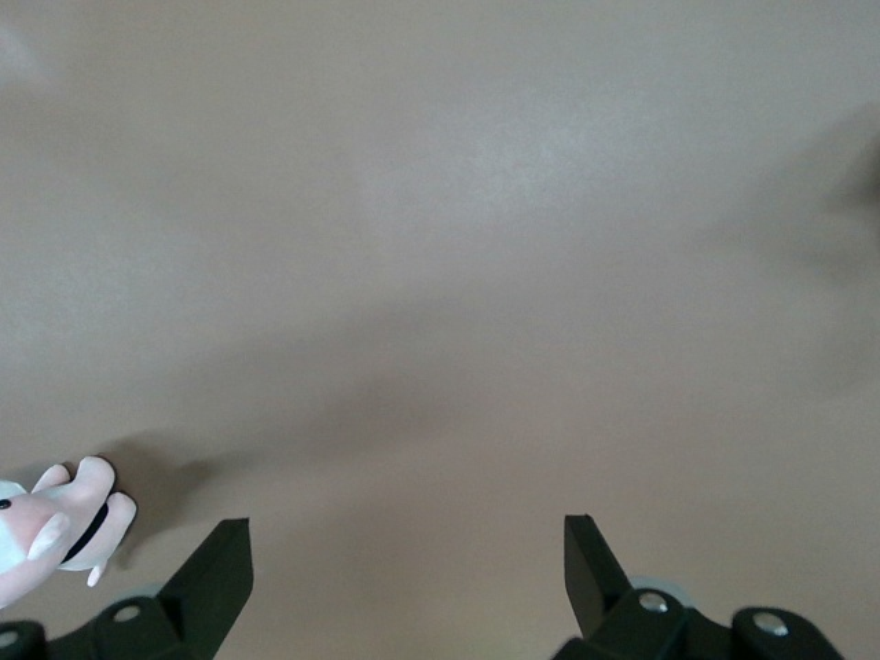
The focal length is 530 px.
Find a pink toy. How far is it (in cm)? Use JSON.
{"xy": [65, 525], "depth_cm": 49.3}
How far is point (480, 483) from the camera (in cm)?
61.4
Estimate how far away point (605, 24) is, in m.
0.523
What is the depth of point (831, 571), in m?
0.628
